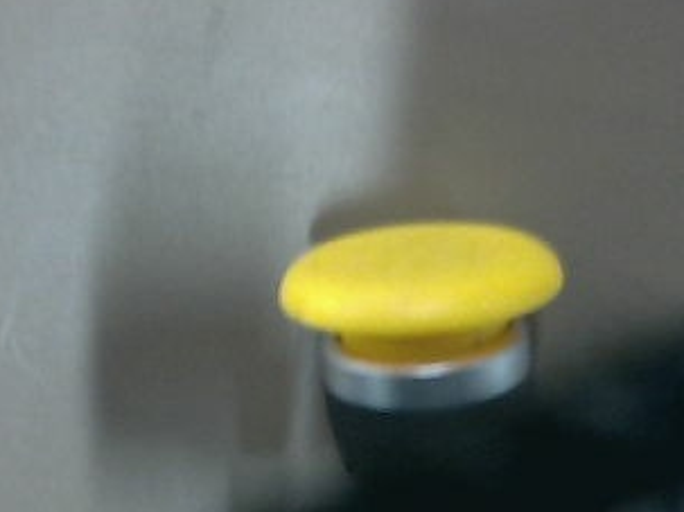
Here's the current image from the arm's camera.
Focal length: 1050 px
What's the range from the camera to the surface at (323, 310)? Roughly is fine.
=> 14 centimeters.
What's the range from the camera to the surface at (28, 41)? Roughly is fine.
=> 17 centimeters.
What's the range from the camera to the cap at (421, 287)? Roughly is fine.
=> 14 centimeters.
